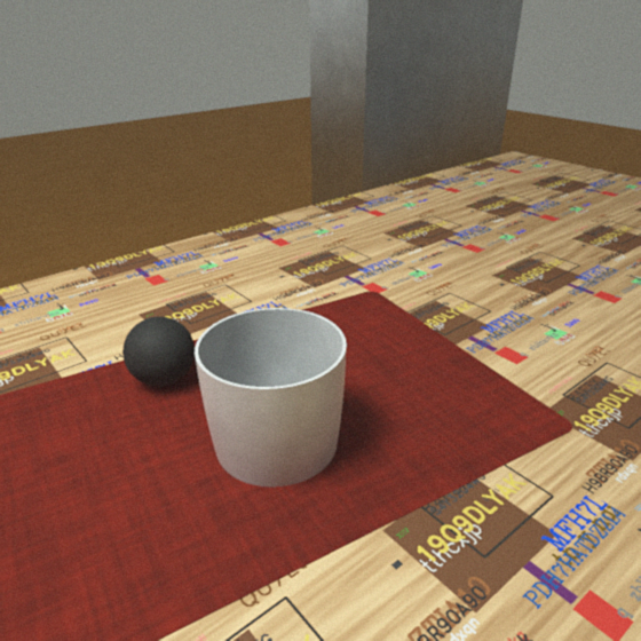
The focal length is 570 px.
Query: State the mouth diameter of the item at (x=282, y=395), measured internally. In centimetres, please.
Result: around 9.3 centimeters
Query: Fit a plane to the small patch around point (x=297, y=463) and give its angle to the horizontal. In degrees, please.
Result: around 84 deg
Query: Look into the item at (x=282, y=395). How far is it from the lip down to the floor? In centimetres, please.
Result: around 8.0 centimeters
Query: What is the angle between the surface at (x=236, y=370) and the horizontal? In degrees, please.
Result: around 86 deg
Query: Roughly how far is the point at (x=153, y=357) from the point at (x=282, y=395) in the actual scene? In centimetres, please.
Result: around 14.9 centimeters
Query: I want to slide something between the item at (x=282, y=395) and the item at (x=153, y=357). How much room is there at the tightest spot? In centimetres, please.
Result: around 2.5 centimeters
